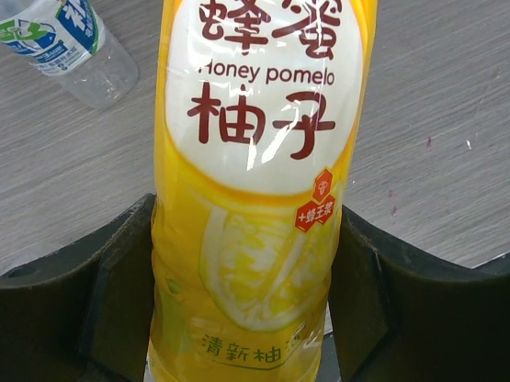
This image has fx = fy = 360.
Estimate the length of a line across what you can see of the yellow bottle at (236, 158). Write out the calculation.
Actual size ≈ 5.1 cm
Endpoints: (155, 152), (348, 168)
Apparent size = √((348 − 155)² + (168 − 152)²) = 194 px
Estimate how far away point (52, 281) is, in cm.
6.6
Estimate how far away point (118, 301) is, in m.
0.10
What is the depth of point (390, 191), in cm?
32.3
